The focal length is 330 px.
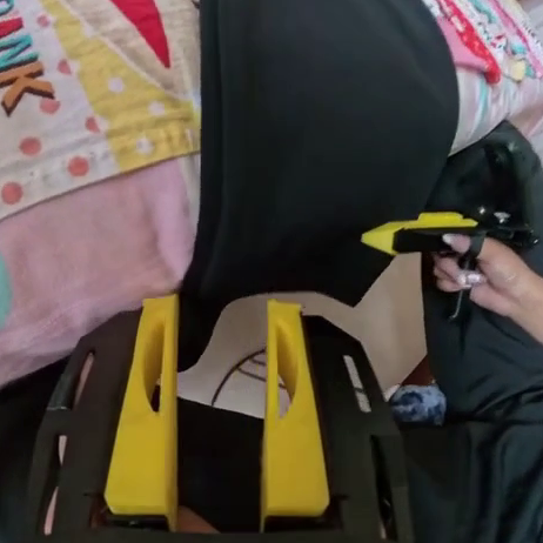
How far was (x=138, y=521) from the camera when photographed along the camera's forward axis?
0.170 feet

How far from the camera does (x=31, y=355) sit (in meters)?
0.157

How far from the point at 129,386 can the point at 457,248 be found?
0.835ft

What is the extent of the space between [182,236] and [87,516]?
16.9 cm

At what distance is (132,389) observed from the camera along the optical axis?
78mm

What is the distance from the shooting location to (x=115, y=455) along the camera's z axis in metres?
0.061

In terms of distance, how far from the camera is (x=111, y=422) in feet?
0.224

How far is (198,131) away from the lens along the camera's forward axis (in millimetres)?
190

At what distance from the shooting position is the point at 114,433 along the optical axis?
0.217ft

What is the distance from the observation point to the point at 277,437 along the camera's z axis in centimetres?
7.2

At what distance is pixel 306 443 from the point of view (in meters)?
0.071

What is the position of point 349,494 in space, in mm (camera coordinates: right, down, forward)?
(18, 47, 60)

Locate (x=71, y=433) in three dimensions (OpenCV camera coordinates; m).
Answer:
(-0.049, 0.039, 0.065)

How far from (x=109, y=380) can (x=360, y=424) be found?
2.66 inches

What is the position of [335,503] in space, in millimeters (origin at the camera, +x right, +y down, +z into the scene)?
(15, 48, 59)
